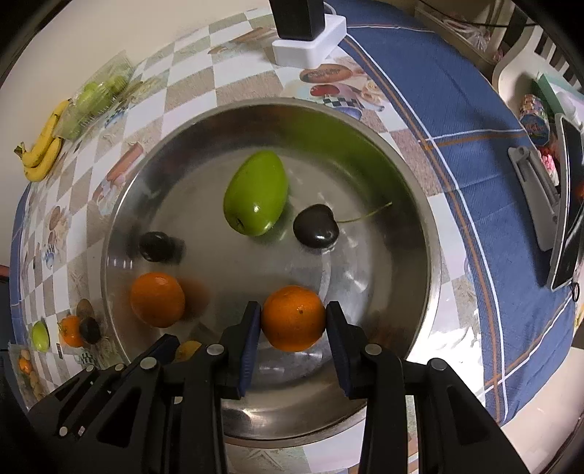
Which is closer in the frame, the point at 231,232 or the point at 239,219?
the point at 239,219

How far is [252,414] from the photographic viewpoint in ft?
0.394

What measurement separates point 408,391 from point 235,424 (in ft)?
0.364

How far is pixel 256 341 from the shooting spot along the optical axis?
10.3cm

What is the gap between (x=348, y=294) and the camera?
0.454ft

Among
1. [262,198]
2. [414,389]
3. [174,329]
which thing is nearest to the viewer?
[414,389]

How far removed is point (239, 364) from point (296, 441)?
0.248 feet

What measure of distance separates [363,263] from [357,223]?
2.6cm

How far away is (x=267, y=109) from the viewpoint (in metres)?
0.138

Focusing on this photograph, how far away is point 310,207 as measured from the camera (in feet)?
0.436

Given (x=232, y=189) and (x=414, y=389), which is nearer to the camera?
(x=414, y=389)

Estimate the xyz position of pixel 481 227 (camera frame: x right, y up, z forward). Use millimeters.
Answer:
(152, 19, 130)

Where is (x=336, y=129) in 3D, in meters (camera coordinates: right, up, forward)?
(0.030, 0.080, 0.130)

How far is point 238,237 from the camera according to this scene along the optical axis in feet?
0.508

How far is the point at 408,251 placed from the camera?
4.68 inches

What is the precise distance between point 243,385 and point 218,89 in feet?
0.849

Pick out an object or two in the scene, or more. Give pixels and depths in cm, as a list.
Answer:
- green fruit (257, 193): 12.1 cm

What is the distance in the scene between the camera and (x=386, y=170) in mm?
121
